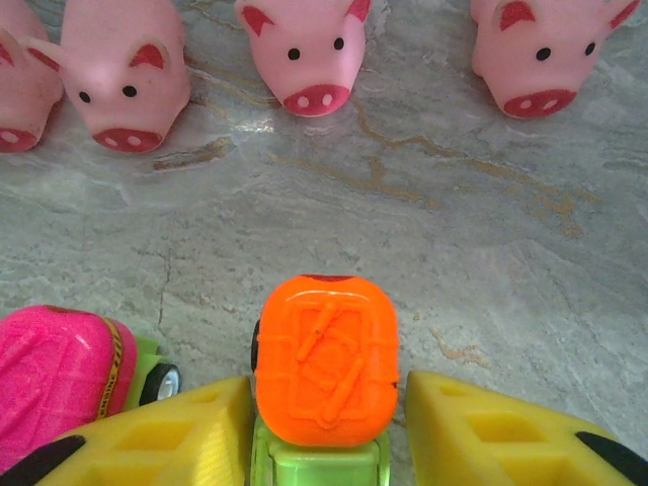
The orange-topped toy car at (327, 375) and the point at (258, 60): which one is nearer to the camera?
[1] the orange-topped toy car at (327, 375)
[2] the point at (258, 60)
[1] the orange-topped toy car at (327, 375)
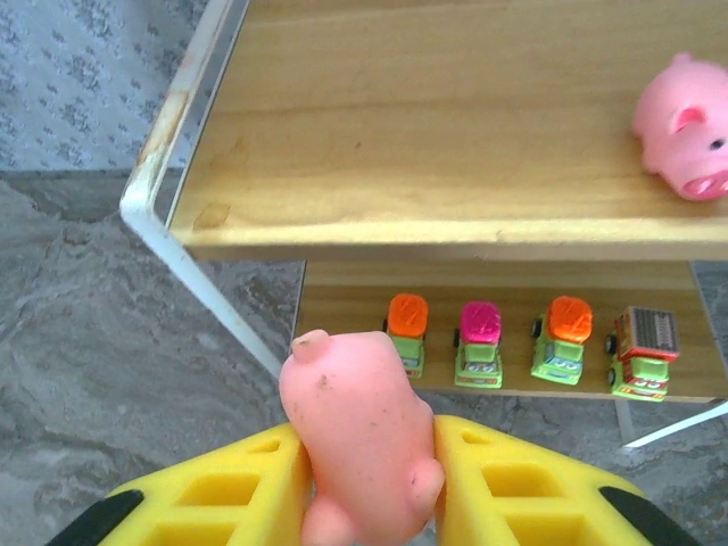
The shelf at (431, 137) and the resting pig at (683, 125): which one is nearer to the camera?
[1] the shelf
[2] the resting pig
[2] the resting pig
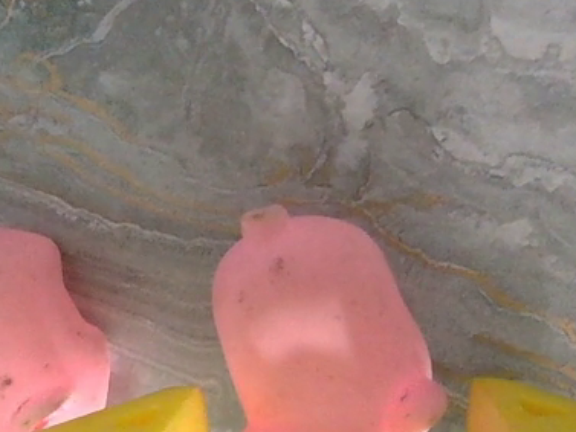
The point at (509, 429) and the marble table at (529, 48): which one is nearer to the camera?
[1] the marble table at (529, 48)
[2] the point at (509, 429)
[2] the point at (509, 429)
